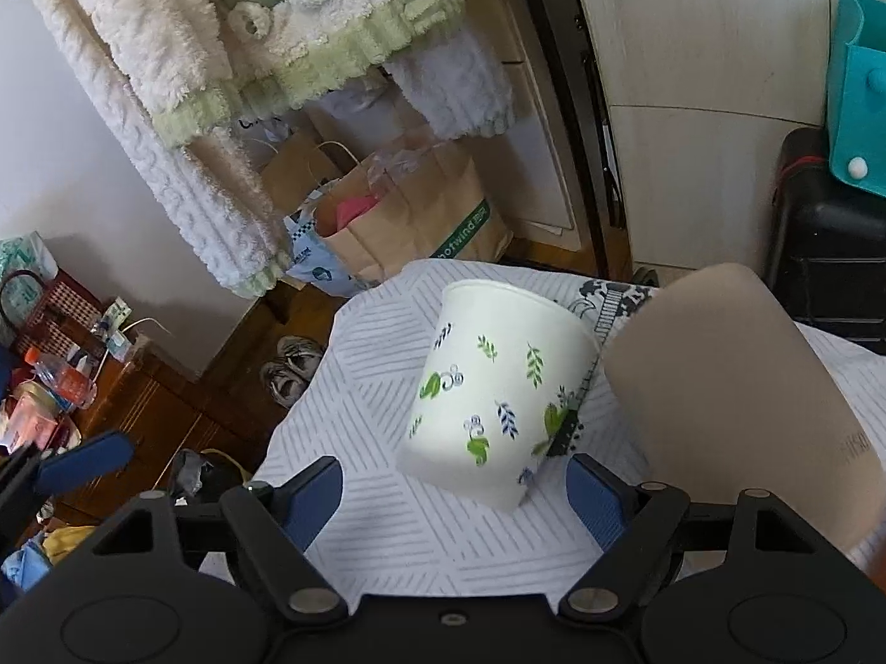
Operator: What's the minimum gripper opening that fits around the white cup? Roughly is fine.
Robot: The breadth of the white cup is about 58 mm.
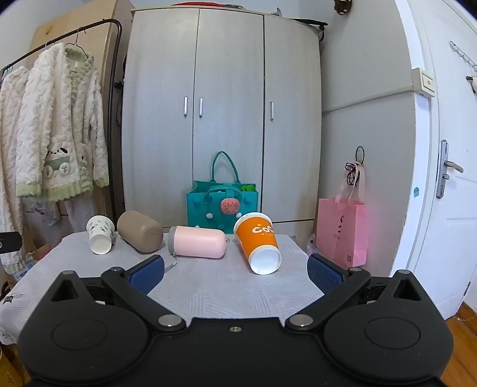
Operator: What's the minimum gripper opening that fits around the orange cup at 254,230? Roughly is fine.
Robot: The breadth of the orange cup at 254,230 is about 68 mm.
